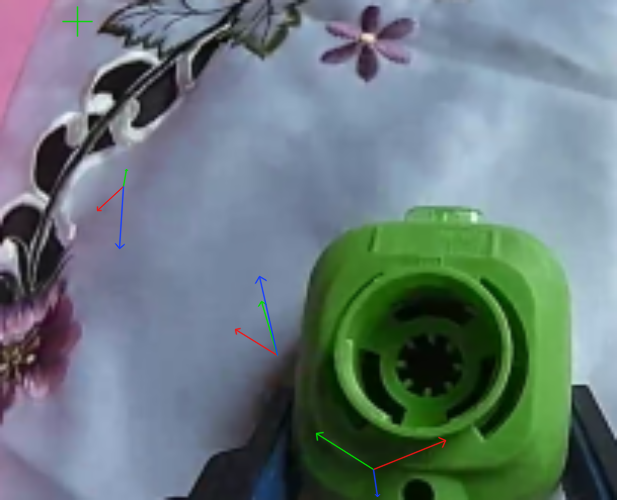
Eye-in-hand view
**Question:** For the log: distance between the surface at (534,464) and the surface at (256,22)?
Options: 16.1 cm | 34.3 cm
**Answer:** 16.1 cm

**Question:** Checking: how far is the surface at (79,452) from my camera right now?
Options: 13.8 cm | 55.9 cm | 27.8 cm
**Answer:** 13.8 cm

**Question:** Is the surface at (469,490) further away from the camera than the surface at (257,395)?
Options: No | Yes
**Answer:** No

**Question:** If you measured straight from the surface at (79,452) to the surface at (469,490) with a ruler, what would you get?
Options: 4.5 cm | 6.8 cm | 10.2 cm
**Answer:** 10.2 cm

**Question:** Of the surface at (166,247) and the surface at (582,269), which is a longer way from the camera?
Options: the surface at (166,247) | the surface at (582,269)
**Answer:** the surface at (166,247)

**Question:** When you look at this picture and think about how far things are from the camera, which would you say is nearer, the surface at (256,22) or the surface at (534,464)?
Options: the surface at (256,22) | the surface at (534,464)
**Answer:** the surface at (534,464)

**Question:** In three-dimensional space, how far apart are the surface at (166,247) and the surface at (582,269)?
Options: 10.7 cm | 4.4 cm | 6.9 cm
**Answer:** 10.7 cm

